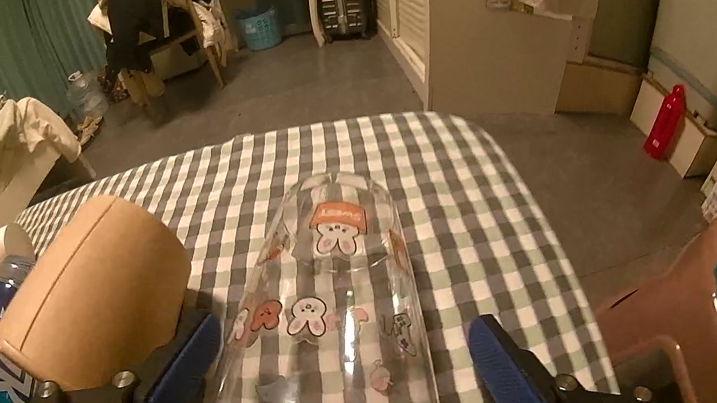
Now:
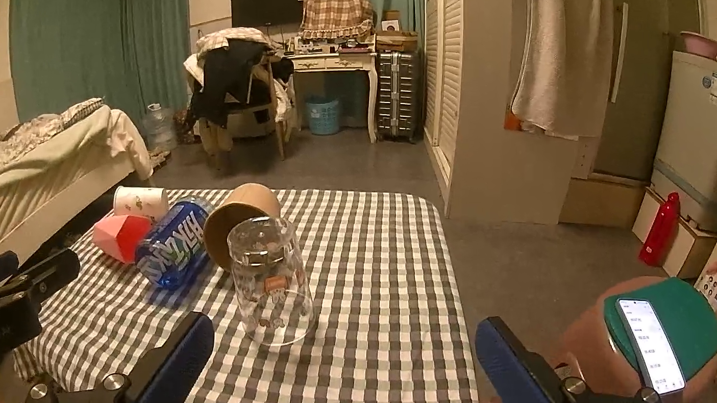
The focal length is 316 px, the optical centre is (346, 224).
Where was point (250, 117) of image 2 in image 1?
[177, 51]
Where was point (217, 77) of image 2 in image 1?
[125, 19]
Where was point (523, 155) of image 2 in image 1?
[511, 38]
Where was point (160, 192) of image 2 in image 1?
[3, 236]
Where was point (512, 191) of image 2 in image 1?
[501, 80]
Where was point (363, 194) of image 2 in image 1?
[341, 127]
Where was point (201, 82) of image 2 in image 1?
[109, 31]
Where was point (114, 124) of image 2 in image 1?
[23, 116]
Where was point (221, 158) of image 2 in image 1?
[154, 105]
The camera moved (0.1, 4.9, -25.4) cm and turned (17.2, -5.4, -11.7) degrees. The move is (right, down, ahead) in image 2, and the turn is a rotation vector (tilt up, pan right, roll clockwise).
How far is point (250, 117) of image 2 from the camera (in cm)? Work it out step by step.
Same point in image 1: (177, 51)
Lens distortion: too large to triangulate
Depth ≈ 245.3 cm
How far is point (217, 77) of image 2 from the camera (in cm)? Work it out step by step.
Same point in image 1: (125, 19)
Lens distortion: too large to triangulate
Depth ≈ 150.3 cm
